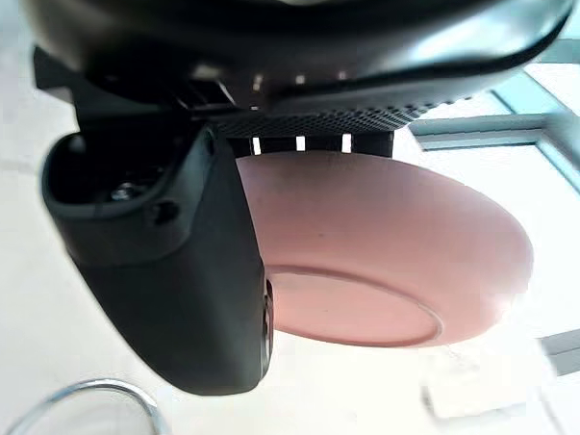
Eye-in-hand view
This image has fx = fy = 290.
- For the point at (415, 387) and the point at (455, 214), how much farther from the camera is the first? Give it in millimetres. Just the number.
= 479
- Does the point at (247, 347) lie beyond 30 mm of the camera? Yes or no?
= Yes
- Compute the depth of the point at (428, 217) in camera coordinates. Give it in millimetres. Just the number.
= 90
- Which is nearer in depth, the point at (422, 379) or the point at (352, 268)?
= point at (352, 268)
- Is the camera more than 40 mm away from the point at (114, 112)? Yes or no?
= Yes
- Let me check the distance from the point at (422, 379) to the point at (455, 214). Give it in millimetres. Just the number.
= 631
